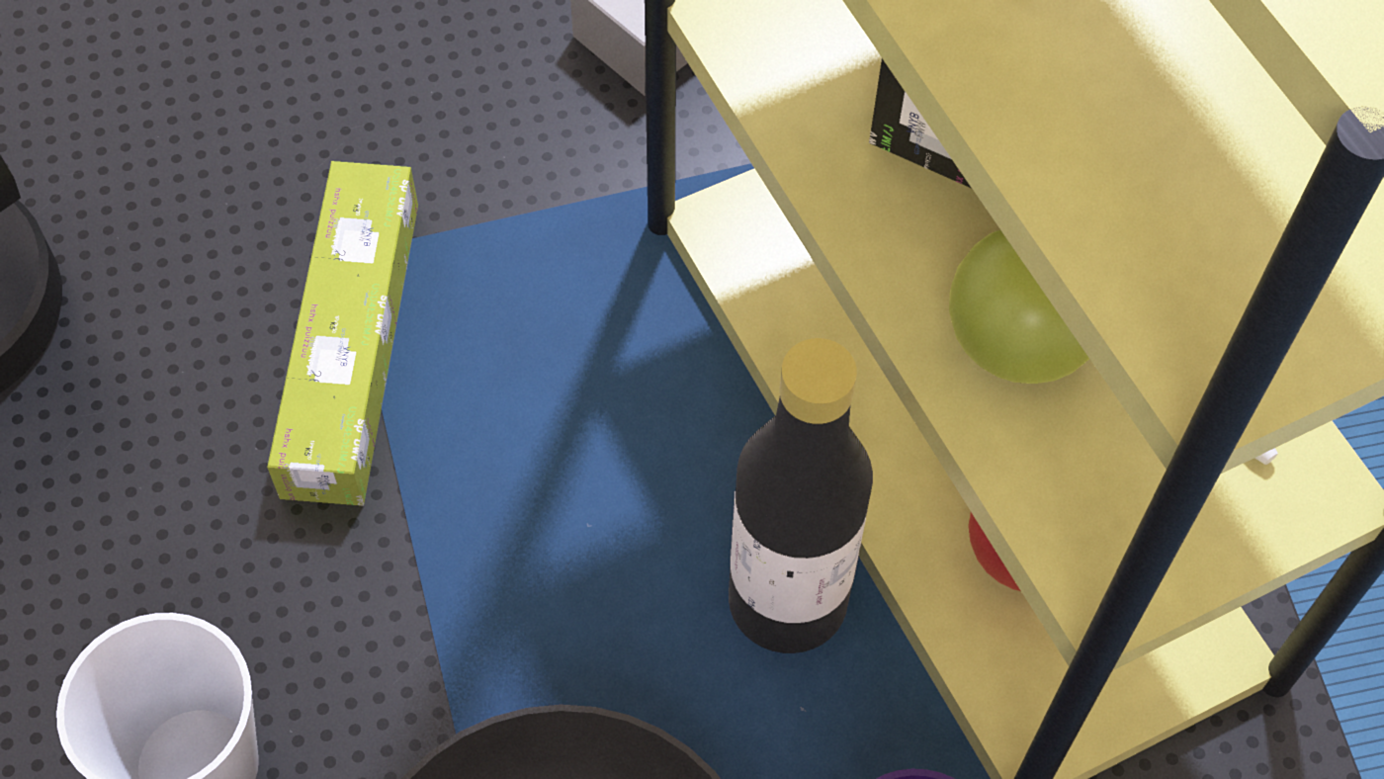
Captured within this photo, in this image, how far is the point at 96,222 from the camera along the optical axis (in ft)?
3.594

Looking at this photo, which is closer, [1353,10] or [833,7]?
[1353,10]

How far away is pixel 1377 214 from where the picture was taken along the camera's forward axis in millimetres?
663

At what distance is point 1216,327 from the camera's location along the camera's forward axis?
2.102ft

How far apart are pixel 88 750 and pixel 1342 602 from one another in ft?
1.832

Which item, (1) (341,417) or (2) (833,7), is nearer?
(2) (833,7)

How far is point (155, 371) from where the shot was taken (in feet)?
3.446

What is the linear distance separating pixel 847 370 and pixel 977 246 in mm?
77

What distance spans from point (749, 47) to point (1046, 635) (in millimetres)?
318

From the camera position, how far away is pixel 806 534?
85.4 centimetres

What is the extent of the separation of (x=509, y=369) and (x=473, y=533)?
97 millimetres

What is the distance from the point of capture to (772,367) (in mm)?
1035

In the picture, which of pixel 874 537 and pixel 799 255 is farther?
pixel 799 255

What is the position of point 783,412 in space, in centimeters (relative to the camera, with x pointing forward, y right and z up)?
(80.6, 3.7, -0.9)

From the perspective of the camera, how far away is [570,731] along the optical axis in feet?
2.961

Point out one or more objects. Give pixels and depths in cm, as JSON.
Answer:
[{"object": "box", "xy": [344, 335], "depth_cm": 101.8}]

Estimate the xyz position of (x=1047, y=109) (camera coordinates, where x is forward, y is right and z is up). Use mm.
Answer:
(682, 123, 97)

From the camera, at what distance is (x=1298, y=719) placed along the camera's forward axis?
964 millimetres
